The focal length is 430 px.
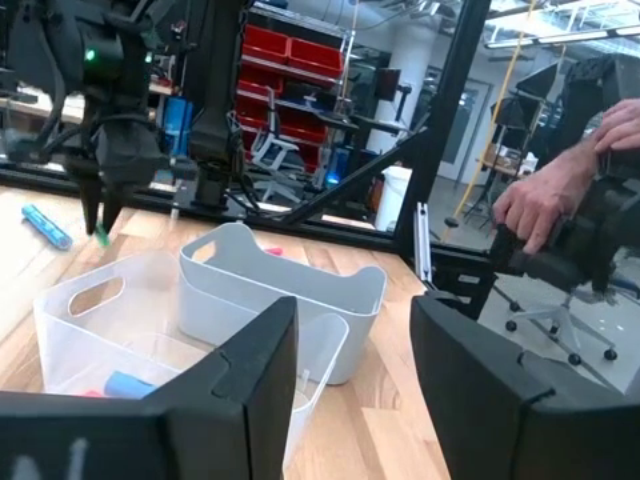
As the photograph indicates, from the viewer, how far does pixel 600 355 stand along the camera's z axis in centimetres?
271.7

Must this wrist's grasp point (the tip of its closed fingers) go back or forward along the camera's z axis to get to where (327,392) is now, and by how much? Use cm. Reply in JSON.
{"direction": "forward", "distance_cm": 27.9}

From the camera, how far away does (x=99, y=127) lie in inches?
15.92

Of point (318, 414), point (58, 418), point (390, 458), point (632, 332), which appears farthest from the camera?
point (632, 332)

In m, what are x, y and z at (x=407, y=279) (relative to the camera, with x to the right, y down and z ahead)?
(0.145, 0.066, 0.719)

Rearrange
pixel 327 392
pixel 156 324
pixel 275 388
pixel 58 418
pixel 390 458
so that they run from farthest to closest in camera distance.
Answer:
pixel 156 324 → pixel 327 392 → pixel 390 458 → pixel 275 388 → pixel 58 418

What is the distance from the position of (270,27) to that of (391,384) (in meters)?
4.246

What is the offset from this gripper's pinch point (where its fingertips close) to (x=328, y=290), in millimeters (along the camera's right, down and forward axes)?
(0, 38, 392)

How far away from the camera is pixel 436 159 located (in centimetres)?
77.5

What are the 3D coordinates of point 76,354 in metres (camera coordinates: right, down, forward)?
(-0.161, 0.075, 0.282)

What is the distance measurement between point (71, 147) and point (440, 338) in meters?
0.429

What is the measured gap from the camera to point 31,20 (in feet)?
1.091

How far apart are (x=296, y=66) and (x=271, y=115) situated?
0.581 metres

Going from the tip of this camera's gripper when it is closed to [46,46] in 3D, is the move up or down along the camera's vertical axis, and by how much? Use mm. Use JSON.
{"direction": "up", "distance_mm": 172}

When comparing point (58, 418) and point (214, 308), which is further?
point (214, 308)

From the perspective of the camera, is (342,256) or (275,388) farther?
(342,256)

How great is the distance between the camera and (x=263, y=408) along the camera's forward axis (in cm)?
6.7

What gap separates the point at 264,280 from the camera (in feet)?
1.694

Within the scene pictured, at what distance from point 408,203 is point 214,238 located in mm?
441

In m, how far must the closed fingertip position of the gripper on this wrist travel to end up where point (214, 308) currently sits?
0.304

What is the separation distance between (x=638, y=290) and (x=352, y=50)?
316.7 cm

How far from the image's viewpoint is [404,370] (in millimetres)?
452

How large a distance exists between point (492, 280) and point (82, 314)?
2.434ft

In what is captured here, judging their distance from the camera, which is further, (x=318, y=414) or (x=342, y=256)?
(x=342, y=256)

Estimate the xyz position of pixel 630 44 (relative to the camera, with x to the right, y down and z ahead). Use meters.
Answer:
(3.083, -1.943, 4.281)

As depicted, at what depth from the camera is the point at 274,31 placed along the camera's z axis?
13.138 ft

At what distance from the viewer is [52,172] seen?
0.722 metres
